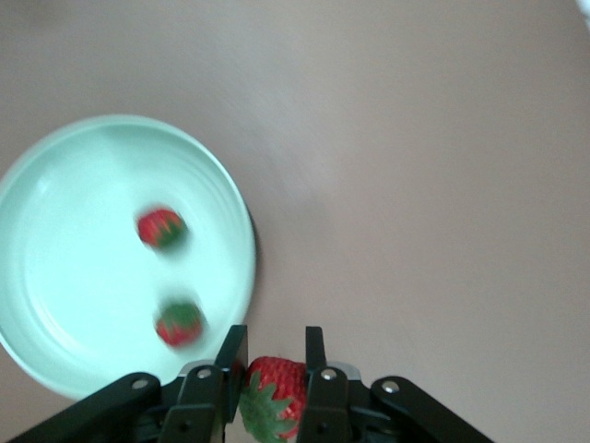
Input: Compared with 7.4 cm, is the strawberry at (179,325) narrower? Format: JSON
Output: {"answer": true}
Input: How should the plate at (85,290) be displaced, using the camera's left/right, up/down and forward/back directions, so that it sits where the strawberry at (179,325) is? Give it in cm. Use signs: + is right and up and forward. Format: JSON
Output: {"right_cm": 8.0, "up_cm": -1.9, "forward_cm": -2.5}
